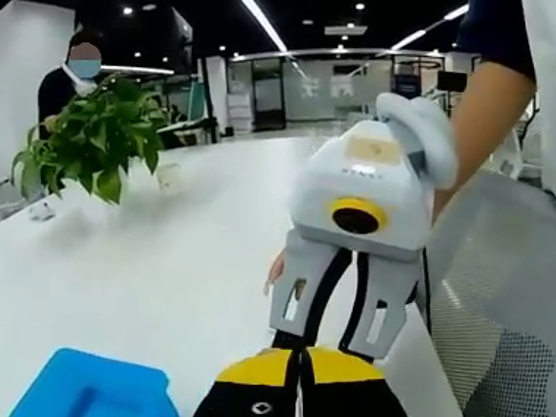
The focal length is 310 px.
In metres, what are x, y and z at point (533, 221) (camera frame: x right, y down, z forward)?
(0.243, 0.012, 0.221)

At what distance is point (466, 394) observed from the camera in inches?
8.03

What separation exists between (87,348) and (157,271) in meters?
0.183

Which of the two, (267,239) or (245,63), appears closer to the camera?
(267,239)

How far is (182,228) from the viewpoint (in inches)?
23.55

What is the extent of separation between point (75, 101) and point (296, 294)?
717mm

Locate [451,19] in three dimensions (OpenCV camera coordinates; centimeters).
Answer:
(288.8, -324.0, 391.7)

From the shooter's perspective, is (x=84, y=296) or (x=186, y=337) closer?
(x=186, y=337)

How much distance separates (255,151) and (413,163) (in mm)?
1319

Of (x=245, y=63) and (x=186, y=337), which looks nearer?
(x=186, y=337)

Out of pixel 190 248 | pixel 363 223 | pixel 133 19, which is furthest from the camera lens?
pixel 133 19

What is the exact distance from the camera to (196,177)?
1.021 meters

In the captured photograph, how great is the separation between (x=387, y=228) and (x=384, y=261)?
0.036 meters

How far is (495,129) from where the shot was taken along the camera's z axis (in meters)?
0.241

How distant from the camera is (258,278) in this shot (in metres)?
0.411

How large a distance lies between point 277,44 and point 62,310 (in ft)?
18.912

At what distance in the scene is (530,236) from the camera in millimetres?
222

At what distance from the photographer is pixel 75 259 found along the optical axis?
0.492 meters

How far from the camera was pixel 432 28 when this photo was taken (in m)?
4.369

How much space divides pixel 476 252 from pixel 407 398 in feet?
0.577

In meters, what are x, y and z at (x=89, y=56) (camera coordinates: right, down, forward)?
(-1.002, -0.796, 1.263)

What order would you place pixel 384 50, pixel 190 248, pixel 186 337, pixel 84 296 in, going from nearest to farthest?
pixel 186 337, pixel 84 296, pixel 190 248, pixel 384 50

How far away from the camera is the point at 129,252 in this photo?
20.10 inches
